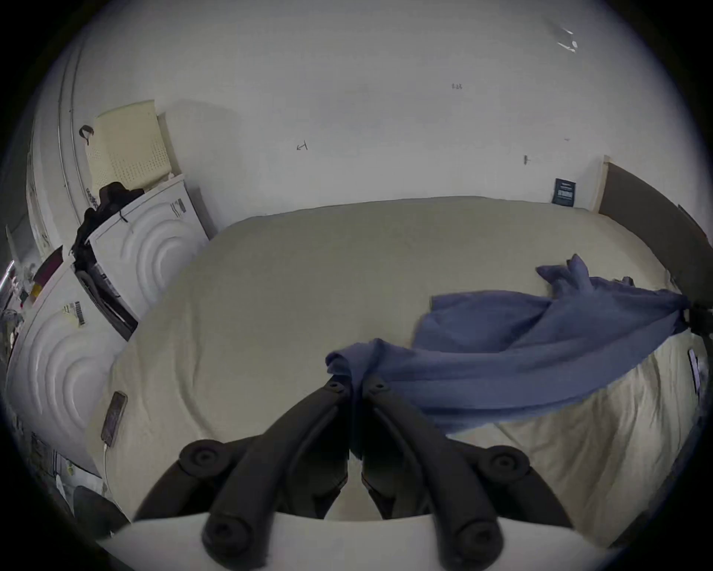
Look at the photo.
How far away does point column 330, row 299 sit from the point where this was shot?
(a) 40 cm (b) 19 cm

a

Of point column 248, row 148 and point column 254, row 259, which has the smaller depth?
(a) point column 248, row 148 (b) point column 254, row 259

b

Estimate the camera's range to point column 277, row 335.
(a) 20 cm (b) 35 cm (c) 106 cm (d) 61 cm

b

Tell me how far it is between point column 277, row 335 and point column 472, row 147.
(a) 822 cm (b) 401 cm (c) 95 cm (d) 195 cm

c

